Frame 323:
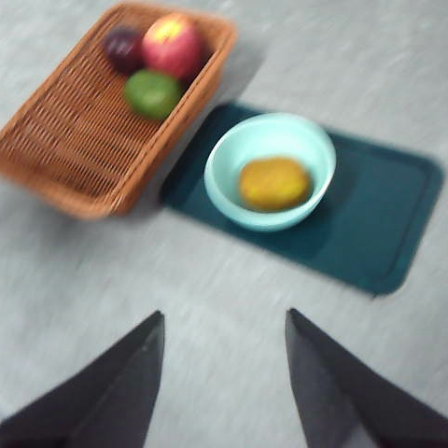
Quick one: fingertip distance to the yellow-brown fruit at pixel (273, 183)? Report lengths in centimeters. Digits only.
28.8
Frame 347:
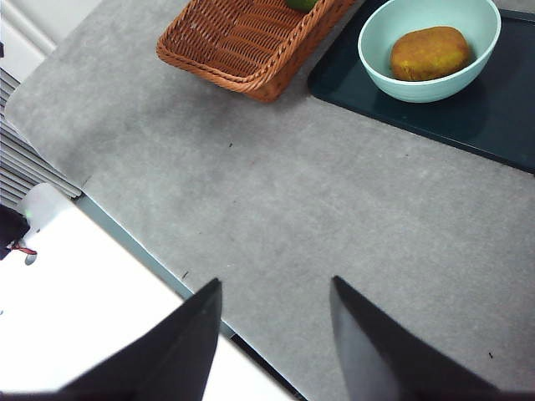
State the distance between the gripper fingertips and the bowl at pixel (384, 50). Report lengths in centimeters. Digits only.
33.9
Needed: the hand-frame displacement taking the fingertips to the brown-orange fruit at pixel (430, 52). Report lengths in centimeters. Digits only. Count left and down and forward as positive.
(-14.0, -7.2, 26.1)
